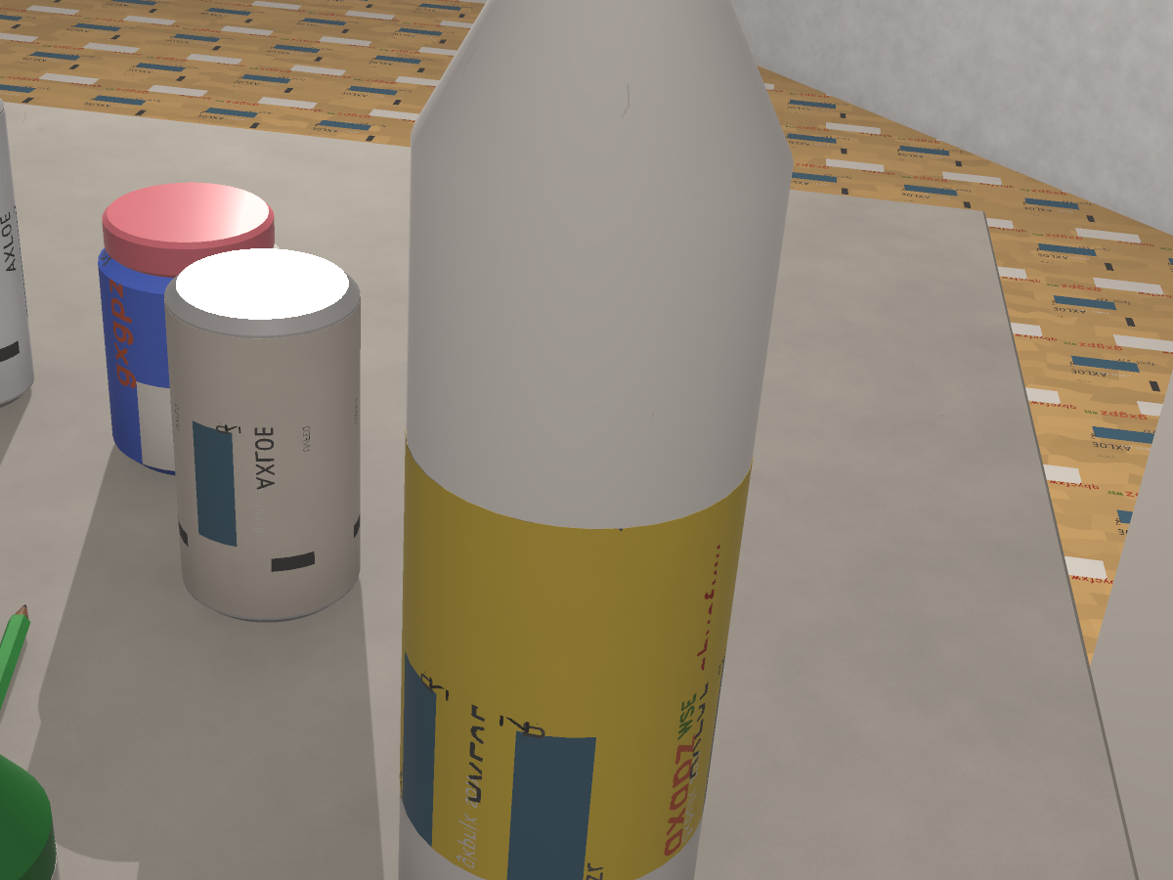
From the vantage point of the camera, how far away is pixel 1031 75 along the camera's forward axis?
3.753 m

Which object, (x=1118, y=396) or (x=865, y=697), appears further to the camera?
(x=1118, y=396)

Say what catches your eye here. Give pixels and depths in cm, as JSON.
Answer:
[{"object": "can", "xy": [266, 431], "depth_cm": 54.9}]

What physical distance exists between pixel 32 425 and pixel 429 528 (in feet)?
1.200

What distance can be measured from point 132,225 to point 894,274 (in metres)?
0.447

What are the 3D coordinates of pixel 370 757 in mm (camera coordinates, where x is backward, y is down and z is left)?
(-533, 104, 71)

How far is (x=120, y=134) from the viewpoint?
40.11 inches

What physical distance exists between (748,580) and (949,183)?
327.5 centimetres

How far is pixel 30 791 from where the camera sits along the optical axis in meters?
0.383

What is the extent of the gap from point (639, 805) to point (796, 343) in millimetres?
436

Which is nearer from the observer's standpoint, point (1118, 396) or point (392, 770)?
point (392, 770)

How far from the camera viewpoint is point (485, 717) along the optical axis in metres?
0.409

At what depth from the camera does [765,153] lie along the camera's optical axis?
0.356 m

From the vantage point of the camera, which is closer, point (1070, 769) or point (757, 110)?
point (757, 110)

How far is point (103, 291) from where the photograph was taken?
64.7cm

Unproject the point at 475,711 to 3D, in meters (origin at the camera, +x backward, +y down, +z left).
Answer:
(-0.410, 0.068, 0.028)

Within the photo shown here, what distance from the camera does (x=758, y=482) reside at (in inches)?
27.70

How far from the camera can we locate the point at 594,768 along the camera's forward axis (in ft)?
1.353
